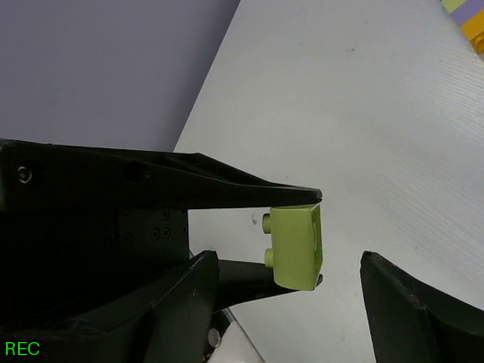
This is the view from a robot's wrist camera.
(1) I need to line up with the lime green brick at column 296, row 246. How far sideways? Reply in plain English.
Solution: 3 millimetres to the right, more or less.
